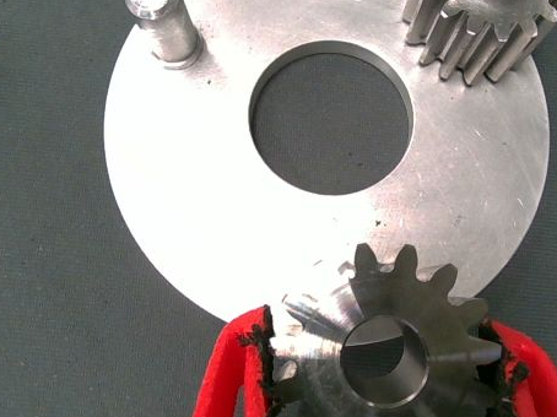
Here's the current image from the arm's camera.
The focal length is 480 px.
From where this photo was taken, how far away is the round carrier plate located at (174, 222) in centimeters? Digits only. -> 13.6
What distance separates the round carrier plate located at (174, 222) from the point at (120, 195) in centimeters? Digits only. -> 1.7
Between the point at (16, 302) and the point at (144, 190), how far is it in centimeters? Digits only. -> 4.8
What depth does the camera see the point at (16, 302) at in centimeters? Digits only. -> 14.2
Pick the farther one: the point at (144, 190) or the point at (534, 401). -> point at (144, 190)
Camera-to-point at (513, 351) range in centimeters? Digits only. -> 7.7
